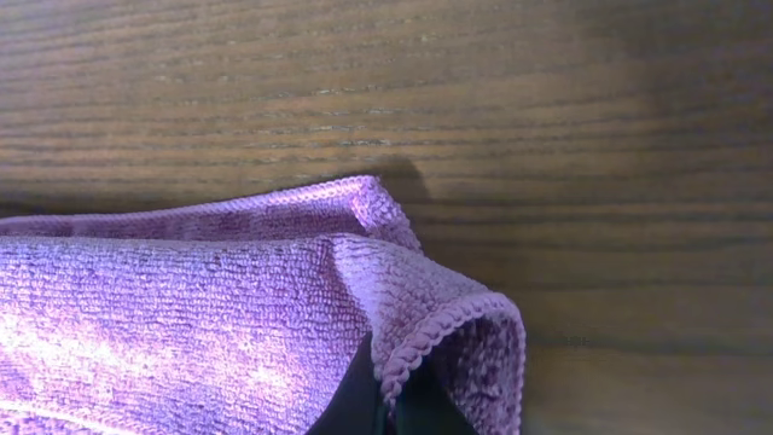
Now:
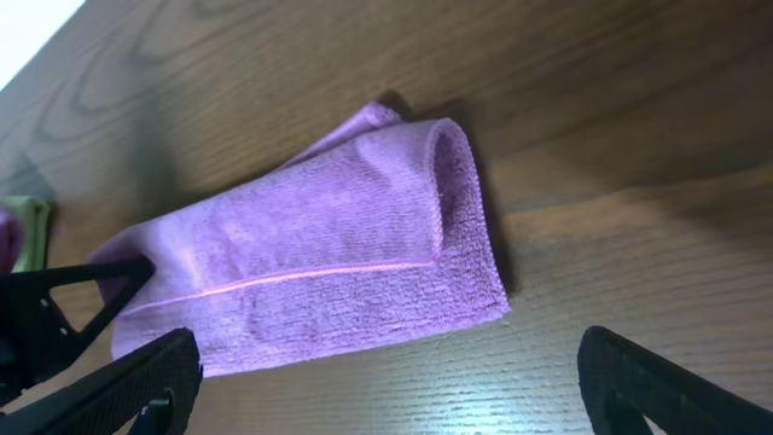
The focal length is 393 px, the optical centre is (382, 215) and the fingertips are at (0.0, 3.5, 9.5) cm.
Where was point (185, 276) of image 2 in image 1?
out of view
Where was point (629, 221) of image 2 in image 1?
out of view
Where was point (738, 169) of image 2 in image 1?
out of view
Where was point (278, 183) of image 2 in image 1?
[151, 266]
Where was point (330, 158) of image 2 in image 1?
[277, 256]
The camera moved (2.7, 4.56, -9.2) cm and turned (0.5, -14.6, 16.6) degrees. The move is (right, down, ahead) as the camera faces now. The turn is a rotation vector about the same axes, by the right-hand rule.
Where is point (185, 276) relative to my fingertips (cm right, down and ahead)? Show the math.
Same point in image 1: out of view, so can't triangulate
Estimated depth ≈ 26.6 cm
Right of the camera ≈ -13.5 cm
Down from the camera ≈ 4.1 cm
From the fingertips = (right, down, depth) − fingertips = (-13.5, 4.1, 26.6) − (0.0, 3.5, 9.5) = (-13.5, 0.6, 17.1) cm
Between the fingers? no
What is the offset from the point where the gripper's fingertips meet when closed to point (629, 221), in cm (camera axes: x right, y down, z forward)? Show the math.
Same point in image 1: out of view, so can't triangulate
Estimated depth ≈ 15.7 cm
Right of the camera = (x − centre x) × depth / focal length = (629 − 382) × 15.7 / 393 = 9.9 cm
Down from the camera = (y − centre y) × depth / focal length = (221 − 215) × 15.7 / 393 = 0.2 cm
From the fingertips = (right, down, depth) − fingertips = (9.9, 0.2, 15.7) − (0.0, 3.5, 9.5) = (9.9, -3.3, 6.2) cm
Between the fingers? no
